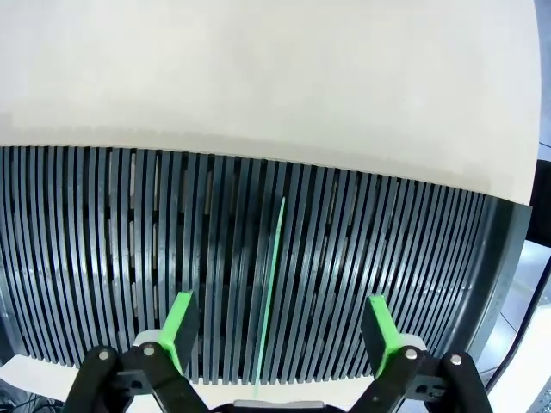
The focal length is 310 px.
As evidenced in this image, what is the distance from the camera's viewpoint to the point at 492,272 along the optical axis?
0.758 ft

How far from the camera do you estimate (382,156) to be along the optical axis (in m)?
0.223

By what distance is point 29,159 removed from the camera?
0.522 feet

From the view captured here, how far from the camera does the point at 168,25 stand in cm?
17.2

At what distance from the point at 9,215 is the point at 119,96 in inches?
4.63

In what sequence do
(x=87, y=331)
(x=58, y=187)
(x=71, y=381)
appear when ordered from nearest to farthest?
1. (x=58, y=187)
2. (x=87, y=331)
3. (x=71, y=381)

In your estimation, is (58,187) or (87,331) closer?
(58,187)

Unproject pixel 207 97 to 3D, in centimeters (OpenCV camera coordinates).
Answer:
(-4.5, -7.7, 19.1)

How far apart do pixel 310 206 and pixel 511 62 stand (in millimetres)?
269

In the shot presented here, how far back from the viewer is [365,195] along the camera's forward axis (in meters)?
0.207

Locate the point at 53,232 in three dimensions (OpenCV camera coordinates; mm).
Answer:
(-152, 12, 172)

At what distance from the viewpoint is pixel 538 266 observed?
1568 millimetres

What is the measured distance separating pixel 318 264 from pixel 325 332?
6.3cm

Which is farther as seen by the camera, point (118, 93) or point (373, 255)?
point (373, 255)

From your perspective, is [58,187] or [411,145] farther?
[411,145]

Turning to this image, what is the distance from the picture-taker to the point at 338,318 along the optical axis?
0.737 ft

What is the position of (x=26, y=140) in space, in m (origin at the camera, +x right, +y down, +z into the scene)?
(-0.185, -0.055, 0.170)

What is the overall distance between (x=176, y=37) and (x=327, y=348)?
258 millimetres

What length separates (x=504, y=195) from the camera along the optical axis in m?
0.258

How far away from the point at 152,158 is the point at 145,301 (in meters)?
0.099

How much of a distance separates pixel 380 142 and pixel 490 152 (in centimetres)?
12.8

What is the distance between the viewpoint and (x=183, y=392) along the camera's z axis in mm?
75

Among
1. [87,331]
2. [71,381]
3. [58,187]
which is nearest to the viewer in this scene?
[58,187]
